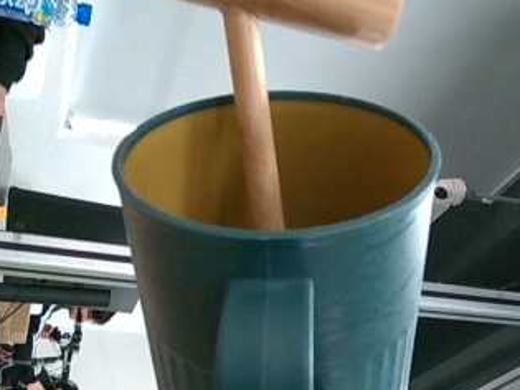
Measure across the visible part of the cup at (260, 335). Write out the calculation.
Real span ≈ 6.4 cm
Edge pixels: (153, 357), (417, 304)
Span in the image = √((417 - 153)² + (357 - 304)²) = 269 px
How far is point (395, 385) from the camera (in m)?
0.158
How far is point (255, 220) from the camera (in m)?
0.179
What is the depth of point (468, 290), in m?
1.013
